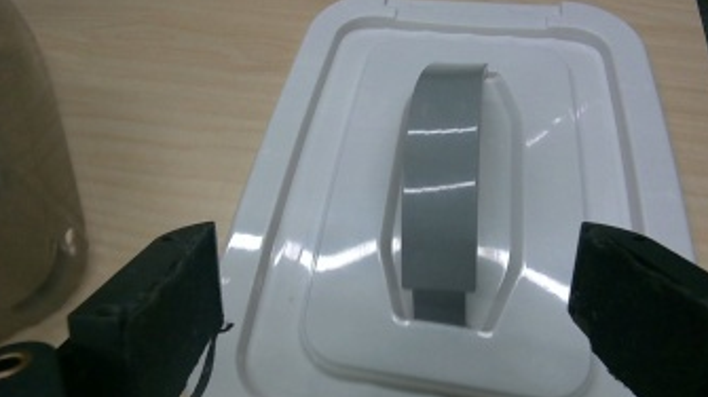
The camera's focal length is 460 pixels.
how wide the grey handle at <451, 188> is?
Somewhere near 2.3cm.
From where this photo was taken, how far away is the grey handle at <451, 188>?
Maybe 14.2cm.
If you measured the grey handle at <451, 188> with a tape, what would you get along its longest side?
I'd guess 9.0cm.
